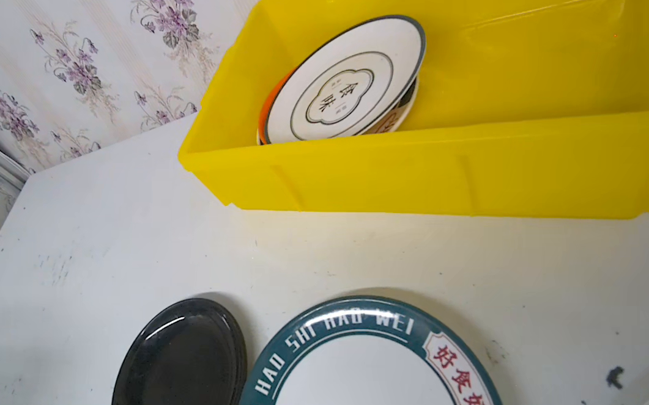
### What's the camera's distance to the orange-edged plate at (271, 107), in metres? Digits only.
0.487

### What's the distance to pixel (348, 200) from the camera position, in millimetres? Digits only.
380

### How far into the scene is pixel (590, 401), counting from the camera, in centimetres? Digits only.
26.3

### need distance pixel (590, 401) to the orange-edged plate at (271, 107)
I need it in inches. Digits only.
14.6

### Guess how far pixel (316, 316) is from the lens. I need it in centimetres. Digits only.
33.4

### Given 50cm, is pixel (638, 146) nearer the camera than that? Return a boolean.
true

